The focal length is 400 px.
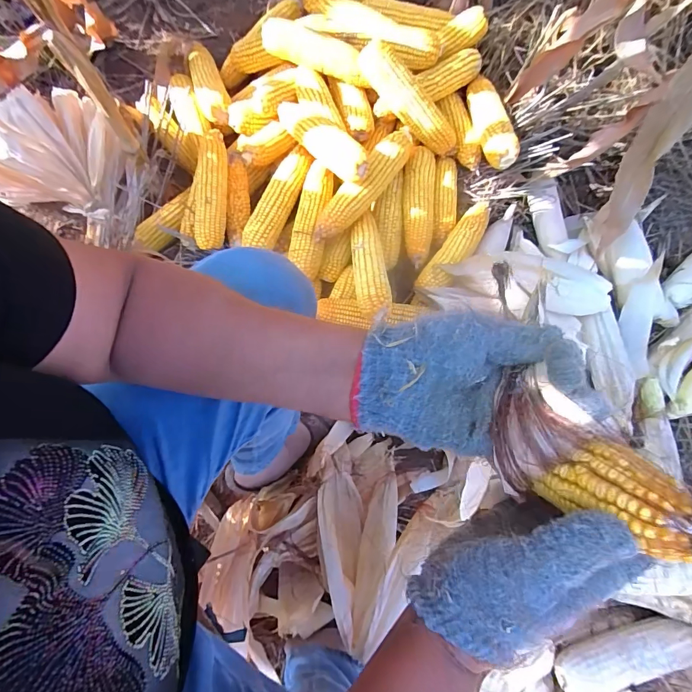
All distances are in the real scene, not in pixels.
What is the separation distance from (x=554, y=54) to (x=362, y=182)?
0.362 metres

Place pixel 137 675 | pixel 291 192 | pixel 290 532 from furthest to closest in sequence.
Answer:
1. pixel 291 192
2. pixel 290 532
3. pixel 137 675

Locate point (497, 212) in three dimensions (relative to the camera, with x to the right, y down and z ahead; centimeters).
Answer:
(29.1, -25.4, 76.2)

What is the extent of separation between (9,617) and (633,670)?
2.267 feet

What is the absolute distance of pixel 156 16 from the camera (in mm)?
849

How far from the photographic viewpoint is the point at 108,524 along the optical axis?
25.3cm

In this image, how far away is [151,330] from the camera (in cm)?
28.1

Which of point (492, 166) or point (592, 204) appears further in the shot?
point (592, 204)

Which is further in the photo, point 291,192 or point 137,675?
point 291,192

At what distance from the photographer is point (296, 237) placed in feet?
2.242

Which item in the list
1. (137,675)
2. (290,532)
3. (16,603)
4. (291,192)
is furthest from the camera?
(291,192)

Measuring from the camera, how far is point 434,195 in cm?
74.4

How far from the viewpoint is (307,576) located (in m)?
0.620

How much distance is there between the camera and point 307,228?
26.72 inches

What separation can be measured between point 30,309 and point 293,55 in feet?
2.224

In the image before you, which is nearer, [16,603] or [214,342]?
[16,603]

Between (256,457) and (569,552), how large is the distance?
1.476 feet

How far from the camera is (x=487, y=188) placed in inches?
30.35

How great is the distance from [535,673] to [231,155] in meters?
0.972

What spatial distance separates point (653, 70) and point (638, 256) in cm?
36.4

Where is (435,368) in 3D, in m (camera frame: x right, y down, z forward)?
(0.055, 0.014, 0.244)

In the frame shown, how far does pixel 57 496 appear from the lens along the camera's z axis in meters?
0.219

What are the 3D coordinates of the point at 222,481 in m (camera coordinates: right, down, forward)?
(-0.224, 0.245, 0.722)
